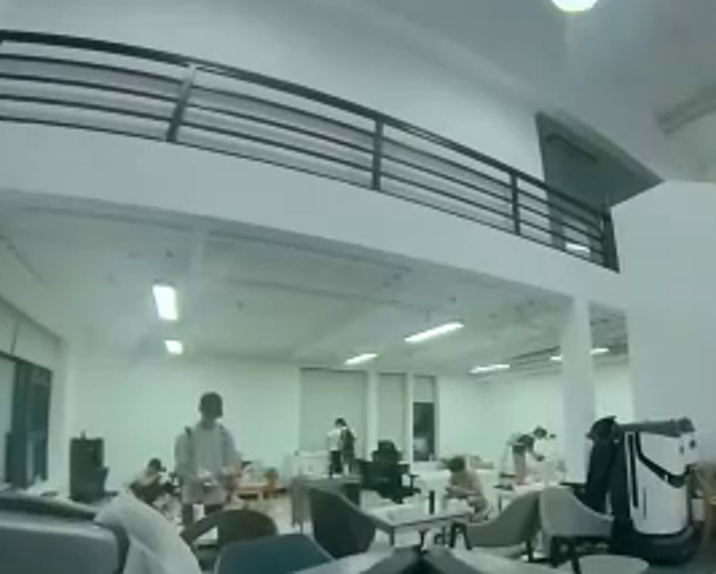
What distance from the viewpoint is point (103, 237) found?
3889 mm

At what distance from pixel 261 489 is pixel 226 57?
7.266 metres

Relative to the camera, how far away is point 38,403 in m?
6.029

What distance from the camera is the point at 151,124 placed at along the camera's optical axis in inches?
133.76

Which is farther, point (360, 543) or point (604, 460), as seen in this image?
point (604, 460)

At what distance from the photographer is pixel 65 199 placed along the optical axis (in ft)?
9.212

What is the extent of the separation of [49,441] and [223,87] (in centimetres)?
688.6

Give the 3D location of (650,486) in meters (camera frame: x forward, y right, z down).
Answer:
(2.815, 2.629, 1.765)

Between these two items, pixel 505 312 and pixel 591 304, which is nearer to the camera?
pixel 591 304

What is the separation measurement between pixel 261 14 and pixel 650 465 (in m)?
6.170

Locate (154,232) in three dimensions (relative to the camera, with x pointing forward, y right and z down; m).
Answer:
(3.806, -1.959, -0.556)

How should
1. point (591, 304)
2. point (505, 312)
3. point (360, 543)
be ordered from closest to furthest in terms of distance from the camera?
point (360, 543) → point (591, 304) → point (505, 312)

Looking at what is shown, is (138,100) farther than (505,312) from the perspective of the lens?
No

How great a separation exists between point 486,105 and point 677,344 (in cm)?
408.8

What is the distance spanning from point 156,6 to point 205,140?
1.865m

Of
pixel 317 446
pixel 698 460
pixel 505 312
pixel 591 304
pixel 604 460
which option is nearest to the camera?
pixel 604 460

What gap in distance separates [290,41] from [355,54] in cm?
77.8

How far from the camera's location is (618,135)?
6.426 metres

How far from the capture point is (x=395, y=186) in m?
4.132

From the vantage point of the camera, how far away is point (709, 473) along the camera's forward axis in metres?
2.949

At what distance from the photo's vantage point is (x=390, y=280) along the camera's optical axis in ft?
15.410

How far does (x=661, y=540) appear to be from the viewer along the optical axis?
255.5cm

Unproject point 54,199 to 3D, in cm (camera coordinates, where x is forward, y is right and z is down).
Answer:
(280.8, -231.0, -71.3)
